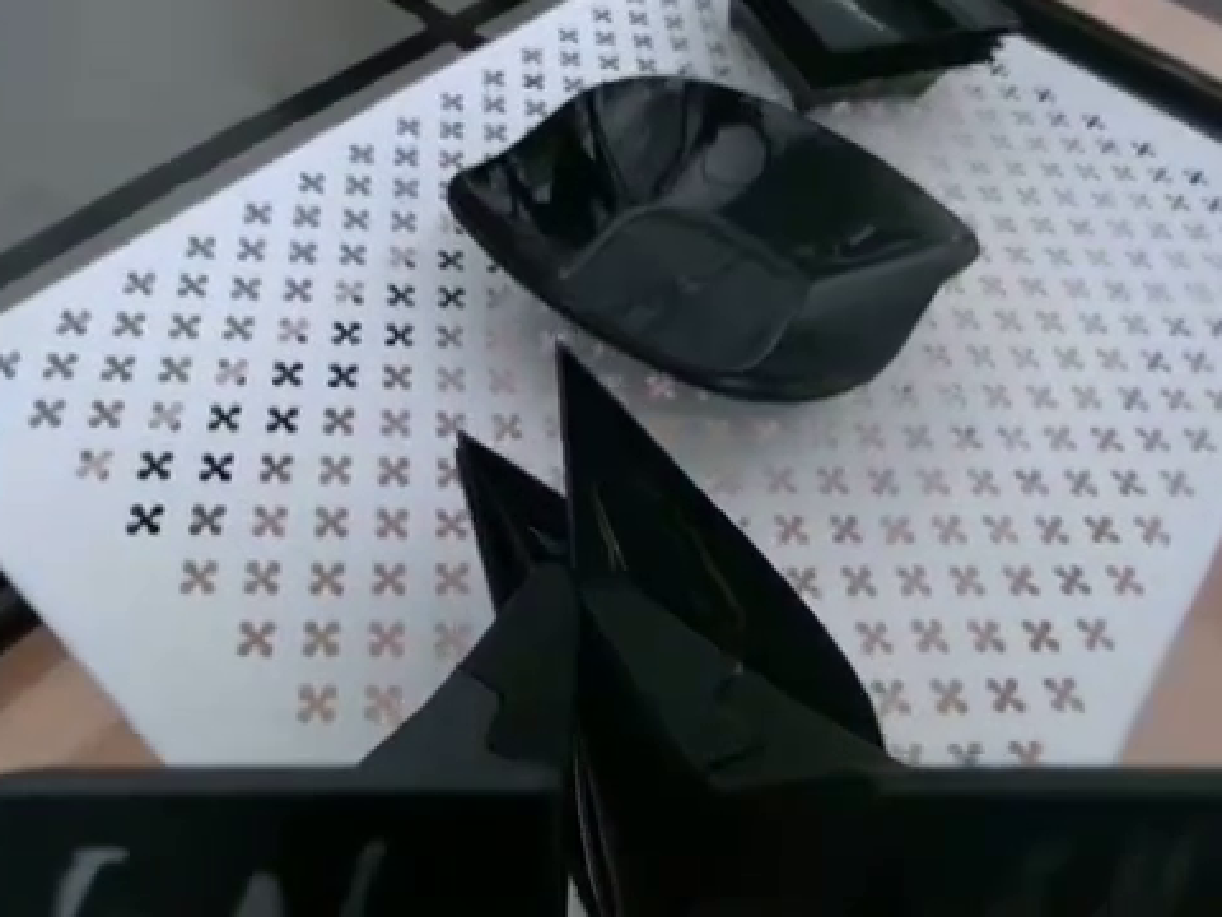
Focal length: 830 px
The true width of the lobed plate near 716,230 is 8.9 cm.
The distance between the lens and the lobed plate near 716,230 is 16.5 cm.
